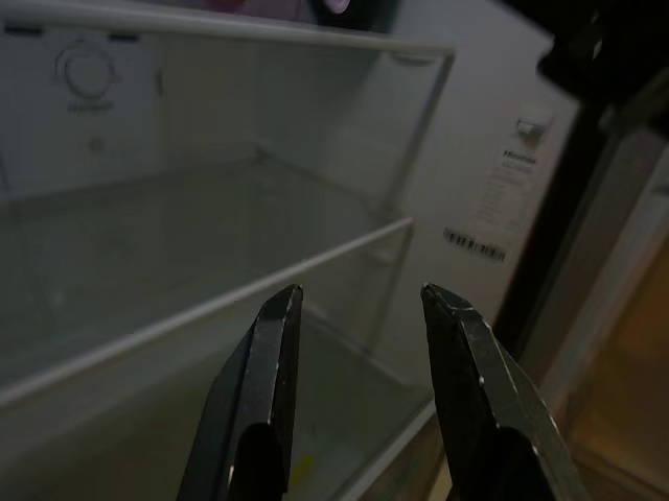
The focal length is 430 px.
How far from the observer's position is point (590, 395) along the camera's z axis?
0.41 m

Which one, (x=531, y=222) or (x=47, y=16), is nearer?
(x=47, y=16)

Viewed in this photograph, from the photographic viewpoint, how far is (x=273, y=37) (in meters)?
0.25

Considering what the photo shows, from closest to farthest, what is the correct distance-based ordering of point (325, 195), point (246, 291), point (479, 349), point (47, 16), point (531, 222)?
1. point (479, 349)
2. point (47, 16)
3. point (246, 291)
4. point (531, 222)
5. point (325, 195)

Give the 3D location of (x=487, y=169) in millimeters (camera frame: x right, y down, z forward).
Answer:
(140, -75, 400)

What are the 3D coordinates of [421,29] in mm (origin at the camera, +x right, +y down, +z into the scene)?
(78, -206, 397)

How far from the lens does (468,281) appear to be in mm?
447

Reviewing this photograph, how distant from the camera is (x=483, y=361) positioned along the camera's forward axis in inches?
3.00

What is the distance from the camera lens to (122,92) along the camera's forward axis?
0.45m

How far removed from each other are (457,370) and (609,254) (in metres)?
0.33

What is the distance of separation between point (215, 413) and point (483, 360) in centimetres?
4.7

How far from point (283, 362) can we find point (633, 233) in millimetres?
344

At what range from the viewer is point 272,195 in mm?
589

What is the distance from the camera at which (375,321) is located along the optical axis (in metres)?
0.54

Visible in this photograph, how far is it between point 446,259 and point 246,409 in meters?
0.41

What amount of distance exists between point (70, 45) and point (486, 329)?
46.7cm

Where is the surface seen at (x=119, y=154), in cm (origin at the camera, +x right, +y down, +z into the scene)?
(-23.9, -10.4, 46.6)

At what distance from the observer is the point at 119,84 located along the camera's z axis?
17.38 inches

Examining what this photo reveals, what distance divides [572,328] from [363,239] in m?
0.21

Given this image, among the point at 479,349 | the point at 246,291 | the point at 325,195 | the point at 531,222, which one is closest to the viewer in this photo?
the point at 479,349

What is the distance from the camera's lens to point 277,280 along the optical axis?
0.33 metres

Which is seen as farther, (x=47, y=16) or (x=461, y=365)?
(x=47, y=16)

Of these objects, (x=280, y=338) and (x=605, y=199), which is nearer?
(x=280, y=338)
